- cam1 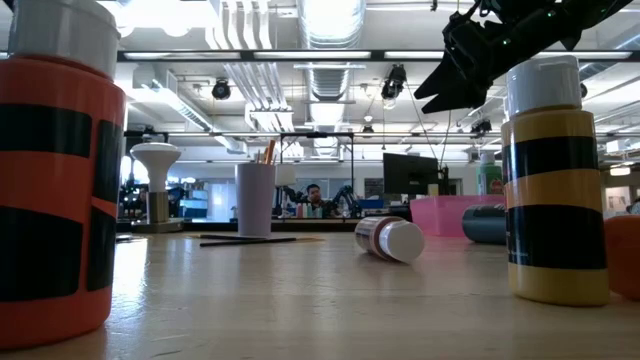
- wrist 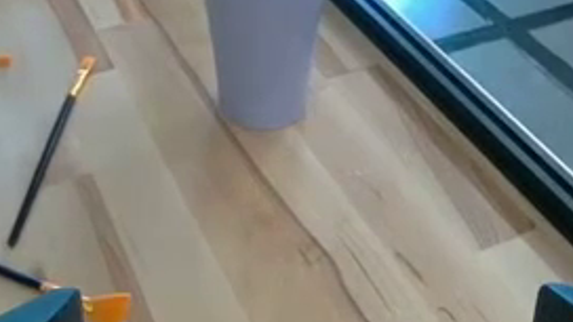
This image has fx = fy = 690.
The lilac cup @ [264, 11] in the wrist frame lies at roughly 38.4 cm from the camera.
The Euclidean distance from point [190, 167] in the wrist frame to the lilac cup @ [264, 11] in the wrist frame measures 10.6 cm.
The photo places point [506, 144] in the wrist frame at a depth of 42.2 cm.
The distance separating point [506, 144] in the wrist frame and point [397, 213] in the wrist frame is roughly 8.3 cm.
